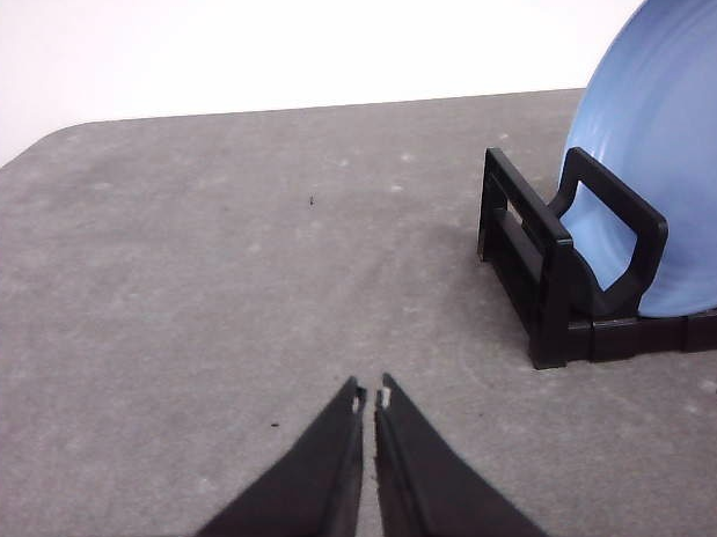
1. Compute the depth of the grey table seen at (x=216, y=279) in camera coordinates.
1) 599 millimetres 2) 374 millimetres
2
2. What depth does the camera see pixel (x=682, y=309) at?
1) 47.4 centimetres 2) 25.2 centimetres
2
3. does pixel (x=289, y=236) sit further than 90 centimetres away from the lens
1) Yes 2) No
2
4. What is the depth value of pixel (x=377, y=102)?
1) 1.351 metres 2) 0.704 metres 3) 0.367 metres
2
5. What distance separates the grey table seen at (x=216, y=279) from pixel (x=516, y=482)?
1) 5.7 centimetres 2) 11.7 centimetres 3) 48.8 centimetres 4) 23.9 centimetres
4
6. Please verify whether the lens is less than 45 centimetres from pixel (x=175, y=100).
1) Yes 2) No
2
